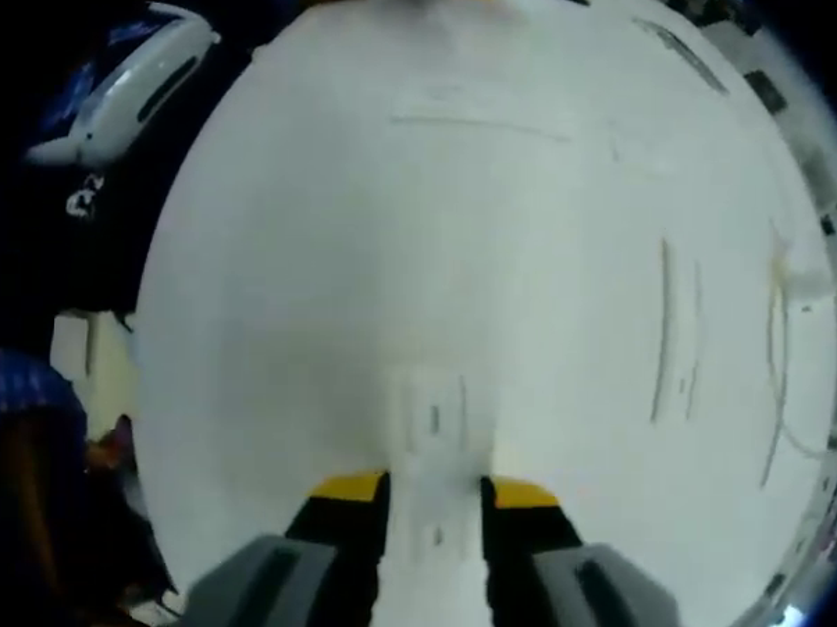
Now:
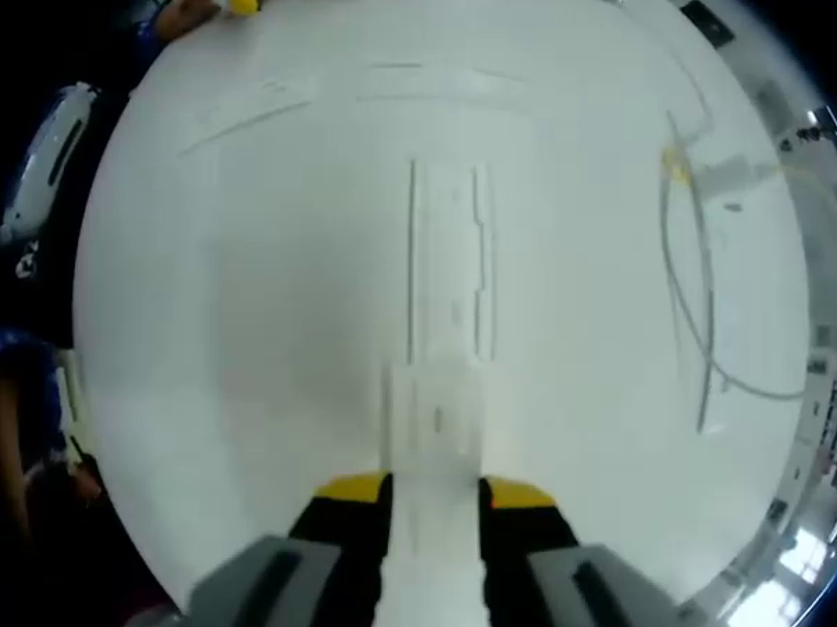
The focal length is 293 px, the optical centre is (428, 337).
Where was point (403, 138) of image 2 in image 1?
[652, 218]
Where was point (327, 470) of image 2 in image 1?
hidden
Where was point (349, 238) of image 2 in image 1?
[625, 300]
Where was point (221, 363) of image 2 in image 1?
[469, 403]
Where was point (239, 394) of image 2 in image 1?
[486, 441]
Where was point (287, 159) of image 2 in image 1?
[563, 194]
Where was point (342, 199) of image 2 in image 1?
[619, 260]
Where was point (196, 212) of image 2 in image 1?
[443, 204]
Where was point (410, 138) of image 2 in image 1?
[656, 220]
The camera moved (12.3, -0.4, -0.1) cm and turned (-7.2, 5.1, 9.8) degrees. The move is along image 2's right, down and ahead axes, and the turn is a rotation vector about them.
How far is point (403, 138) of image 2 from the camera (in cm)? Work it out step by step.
In image 1: (652, 218)
Lens distortion: too large to triangulate
Depth by eye ≈ 13.0 cm
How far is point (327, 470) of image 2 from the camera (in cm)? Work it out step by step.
In image 1: hidden, so can't triangulate
Depth by eye ≈ 13.9 cm
